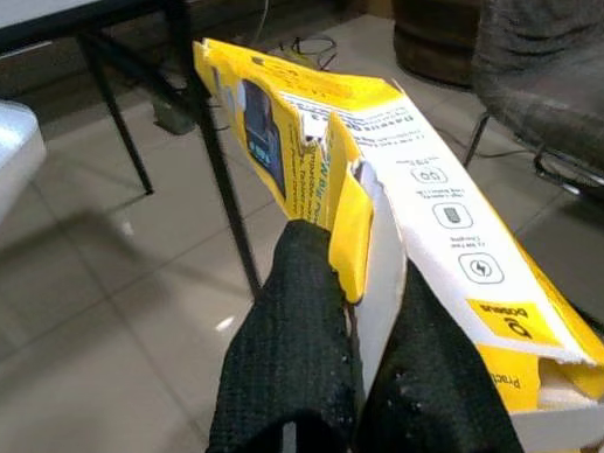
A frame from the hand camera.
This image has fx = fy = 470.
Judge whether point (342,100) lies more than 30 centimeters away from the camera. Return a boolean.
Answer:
False
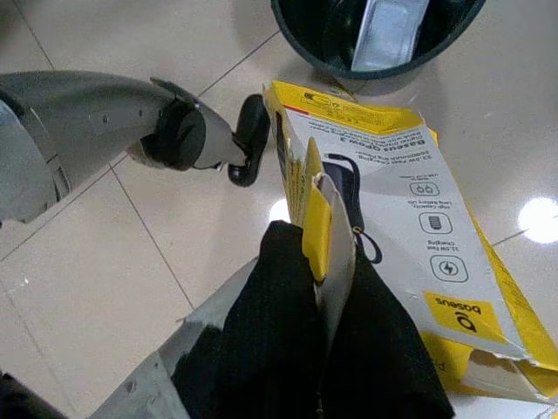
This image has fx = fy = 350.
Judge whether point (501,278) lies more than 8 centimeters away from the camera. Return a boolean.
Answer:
True
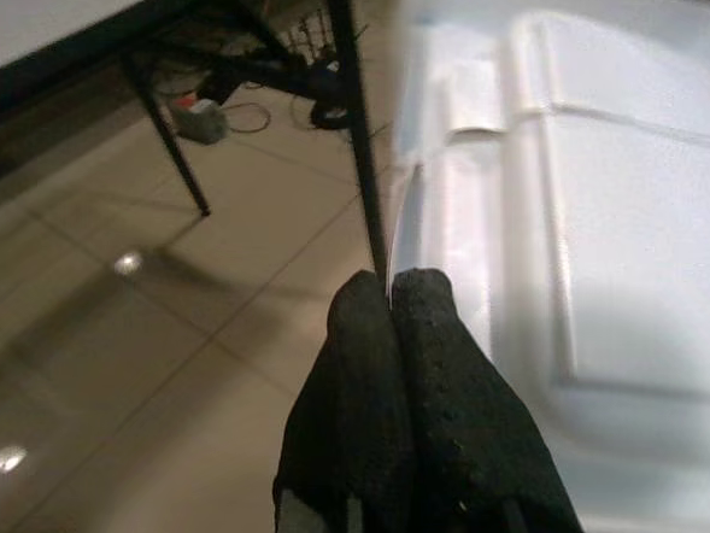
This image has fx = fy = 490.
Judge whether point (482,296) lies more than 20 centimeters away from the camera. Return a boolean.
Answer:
False
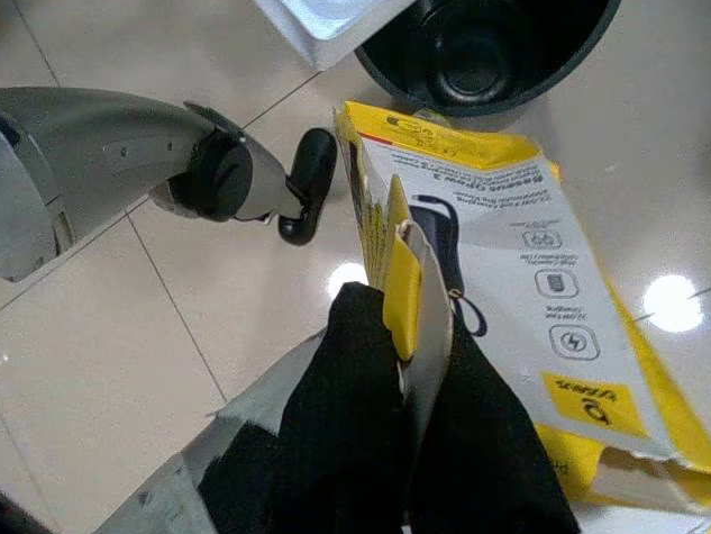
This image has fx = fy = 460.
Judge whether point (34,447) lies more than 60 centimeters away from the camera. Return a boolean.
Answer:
True
